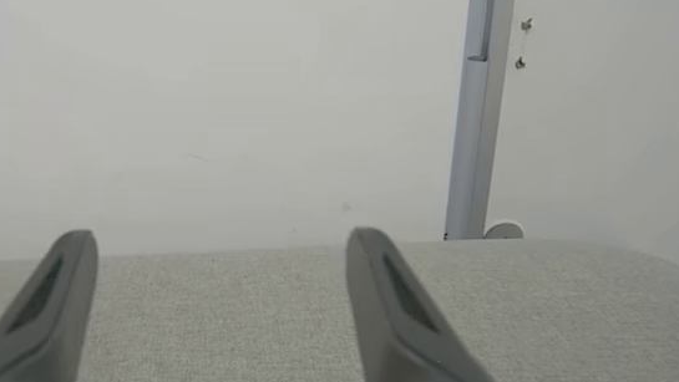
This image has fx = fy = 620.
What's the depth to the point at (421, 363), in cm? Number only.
8.3
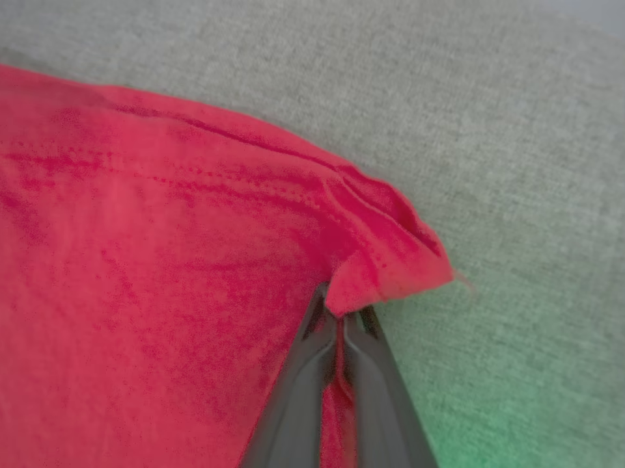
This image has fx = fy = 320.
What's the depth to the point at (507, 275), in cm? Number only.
9.3
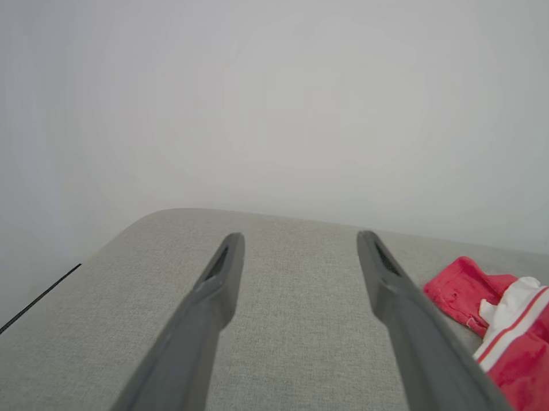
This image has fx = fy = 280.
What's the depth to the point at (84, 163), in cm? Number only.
64.8
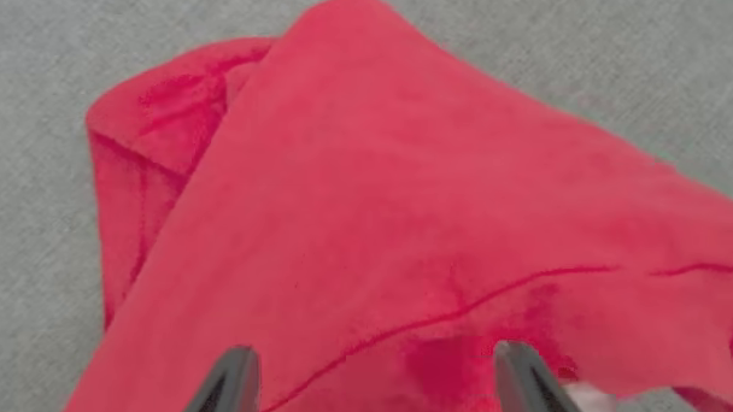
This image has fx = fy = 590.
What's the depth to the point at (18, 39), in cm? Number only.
23.2
